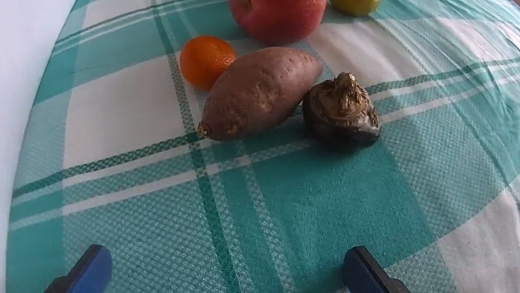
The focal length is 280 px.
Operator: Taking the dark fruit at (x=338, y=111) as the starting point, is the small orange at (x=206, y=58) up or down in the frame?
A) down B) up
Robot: B
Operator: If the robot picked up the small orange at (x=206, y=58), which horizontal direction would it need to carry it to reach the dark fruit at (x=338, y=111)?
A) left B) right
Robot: B
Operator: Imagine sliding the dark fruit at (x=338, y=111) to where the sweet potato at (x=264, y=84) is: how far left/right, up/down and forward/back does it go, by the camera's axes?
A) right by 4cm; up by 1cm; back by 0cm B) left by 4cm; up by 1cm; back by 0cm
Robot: B
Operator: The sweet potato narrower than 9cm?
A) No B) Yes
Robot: B
